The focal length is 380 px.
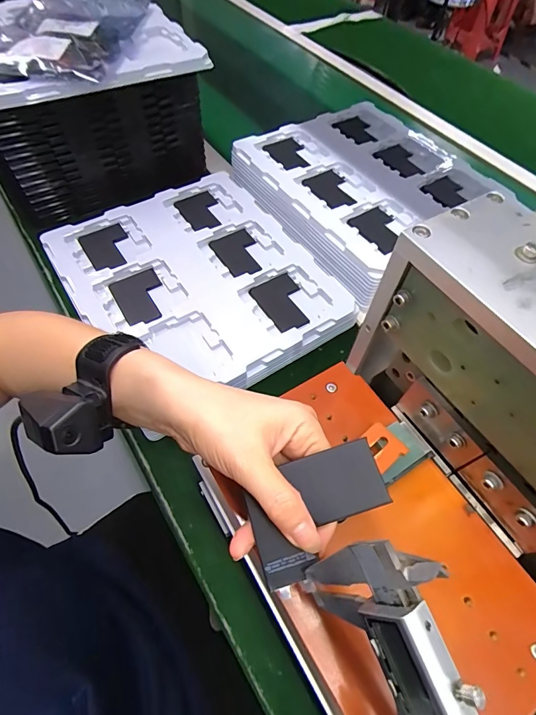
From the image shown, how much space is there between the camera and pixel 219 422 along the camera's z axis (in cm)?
21.1

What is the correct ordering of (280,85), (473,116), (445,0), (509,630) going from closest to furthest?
(509,630) < (280,85) < (473,116) < (445,0)

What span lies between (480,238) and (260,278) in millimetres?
292

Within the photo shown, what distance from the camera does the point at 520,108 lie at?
31.91 inches

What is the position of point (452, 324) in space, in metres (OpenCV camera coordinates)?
(0.101, -0.018, 0.207)

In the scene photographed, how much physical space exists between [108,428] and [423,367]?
0.701 feet

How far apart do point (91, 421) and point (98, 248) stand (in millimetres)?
357

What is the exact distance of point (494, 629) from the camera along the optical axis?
22.4 cm

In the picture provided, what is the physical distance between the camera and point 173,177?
0.574 metres

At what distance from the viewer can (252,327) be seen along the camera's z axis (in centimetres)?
42.9

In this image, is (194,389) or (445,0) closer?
(194,389)

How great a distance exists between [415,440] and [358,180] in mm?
404

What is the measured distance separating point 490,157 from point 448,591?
796 millimetres

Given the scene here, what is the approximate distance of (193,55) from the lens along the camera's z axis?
1.540ft

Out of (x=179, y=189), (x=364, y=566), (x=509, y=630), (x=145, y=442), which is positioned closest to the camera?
(x=364, y=566)

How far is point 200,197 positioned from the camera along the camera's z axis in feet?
1.810

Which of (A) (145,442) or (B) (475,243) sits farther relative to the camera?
(A) (145,442)

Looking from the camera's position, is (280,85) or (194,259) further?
(280,85)

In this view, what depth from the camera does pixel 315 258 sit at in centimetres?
48.0

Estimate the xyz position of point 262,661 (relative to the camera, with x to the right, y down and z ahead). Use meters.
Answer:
(-0.004, 0.239, 0.299)

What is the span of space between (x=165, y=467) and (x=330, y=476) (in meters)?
0.213

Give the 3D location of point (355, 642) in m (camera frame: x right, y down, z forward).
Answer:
(0.052, 0.171, 0.229)

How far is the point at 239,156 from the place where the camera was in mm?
541
